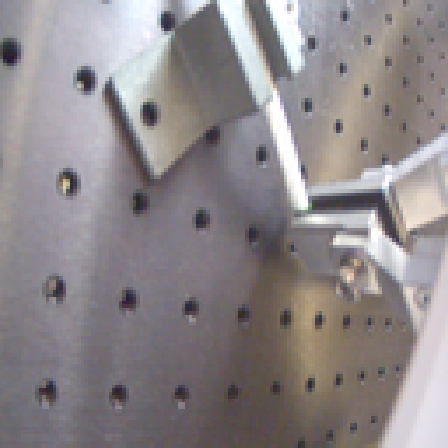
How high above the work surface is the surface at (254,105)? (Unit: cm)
Its height is 2.9 cm.
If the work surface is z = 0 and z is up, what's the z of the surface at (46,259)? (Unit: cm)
Its height is 0.0 cm.
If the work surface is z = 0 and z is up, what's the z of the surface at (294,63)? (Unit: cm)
It's 2.9 cm up.
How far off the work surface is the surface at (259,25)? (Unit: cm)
Its height is 2.4 cm.
